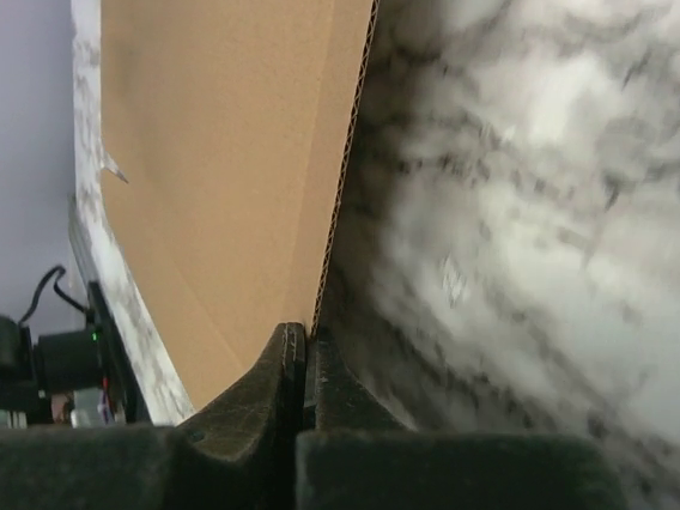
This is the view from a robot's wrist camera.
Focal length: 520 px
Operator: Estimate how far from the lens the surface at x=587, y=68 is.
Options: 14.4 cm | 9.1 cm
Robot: 9.1 cm
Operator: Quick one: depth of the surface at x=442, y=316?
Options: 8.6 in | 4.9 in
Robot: 4.9 in
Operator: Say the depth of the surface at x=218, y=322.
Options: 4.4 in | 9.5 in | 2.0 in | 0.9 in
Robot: 9.5 in
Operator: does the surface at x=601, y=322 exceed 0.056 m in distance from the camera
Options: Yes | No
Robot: Yes
